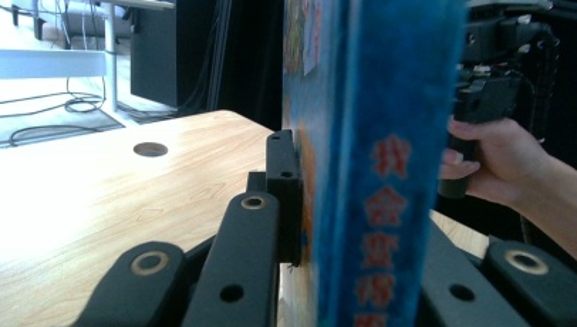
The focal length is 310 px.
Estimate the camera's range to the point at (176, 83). ~181.7 centimetres
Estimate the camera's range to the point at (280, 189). ~8.9 centimetres
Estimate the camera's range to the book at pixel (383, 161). ~4.2 centimetres
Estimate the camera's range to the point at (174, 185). ~40.2 centimetres
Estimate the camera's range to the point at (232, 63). ~161.3 centimetres
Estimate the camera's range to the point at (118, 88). ~227.3 centimetres
